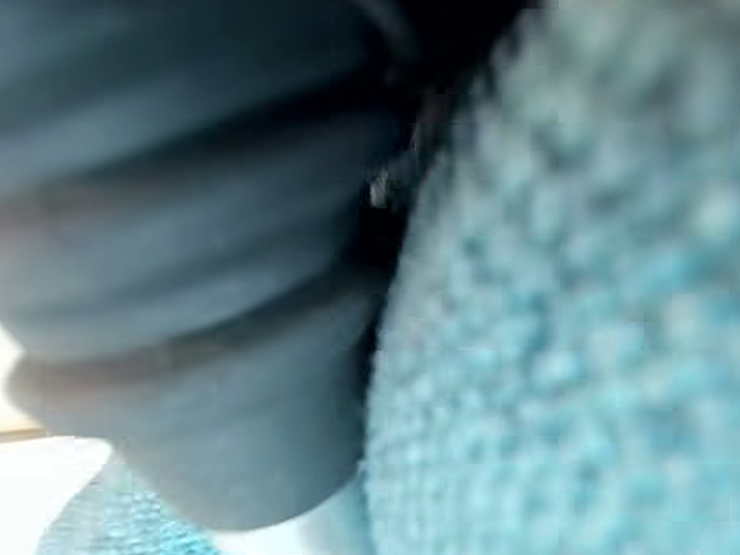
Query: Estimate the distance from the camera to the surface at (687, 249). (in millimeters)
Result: Around 65 millimetres
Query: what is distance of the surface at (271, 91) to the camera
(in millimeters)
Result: Around 71 millimetres
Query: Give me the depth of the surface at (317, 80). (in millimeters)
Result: Around 72 millimetres
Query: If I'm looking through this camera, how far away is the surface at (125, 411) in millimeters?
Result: Around 86 millimetres
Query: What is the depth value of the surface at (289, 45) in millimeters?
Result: Around 66 millimetres
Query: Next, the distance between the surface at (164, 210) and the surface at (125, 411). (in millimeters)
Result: Around 34 millimetres
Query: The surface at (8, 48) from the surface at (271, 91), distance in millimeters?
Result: Around 26 millimetres
